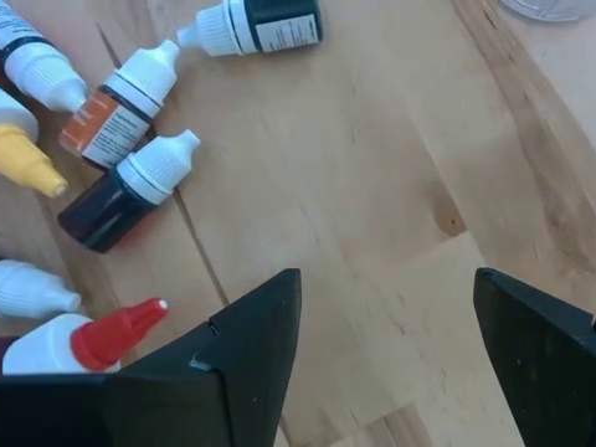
Do you need to move left to be aligned with the orange-labelled bottle at (x=118, y=104)? Answer: Yes.
how to center the jaws on the red-tipped bottle at (x=68, y=345)? left or right, up or down, how much
I need it in mm. Answer in a sentence. Answer: In its own frame, the gripper should go toward the red-tipped bottle at (x=68, y=345) by 93 millimetres left and 17 millimetres down.
How far must the jaws travel forward to reach the level of the yellow-tipped bottle at (x=11, y=148)? I need it in mm. Answer in a sentence. Answer: To be level with the yellow-tipped bottle at (x=11, y=148), the gripper must still advance 26 millimetres.
Is the white cap at (x=160, y=164) still farther away than 50 millimetres along the line the tool tip is pointing? Answer: No.
Estimate the left/right move needed to align the gripper with the yellow-tipped bottle at (x=11, y=148). I need it in mm. Answer in a sentence. Answer: The sideways correction needed to align the end effector with the yellow-tipped bottle at (x=11, y=148) is 116 millimetres left.
tcp to the orange-labelled bottle at (x=118, y=104) along the approach axis, how far
I need it in mm. Answer in a sentence. Answer: Depth-wise, along the approach, the orange-labelled bottle at (x=118, y=104) lies in front of the fingers by 36 millimetres.
Left or right of the claw is the white cap at (x=160, y=164)? Answer in a sentence. Answer: To bring the tool in line with the white cap at (x=160, y=164), nudge it left.
